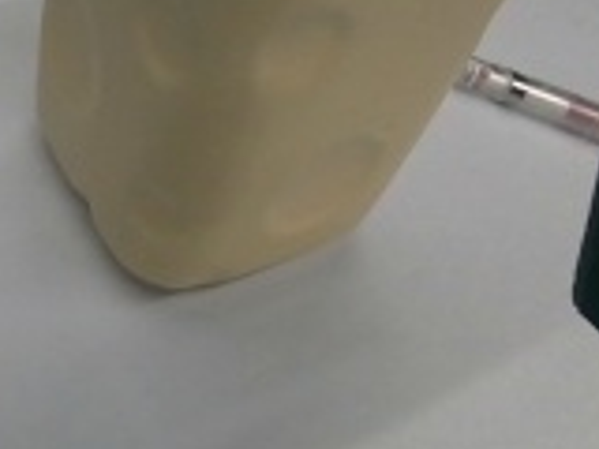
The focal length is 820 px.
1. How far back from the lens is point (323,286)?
Roughly 23.3 cm from the viewpoint.
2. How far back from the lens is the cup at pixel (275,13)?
Roughly 14.0 cm from the viewpoint.
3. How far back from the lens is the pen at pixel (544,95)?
Roughly 30.2 cm from the viewpoint.
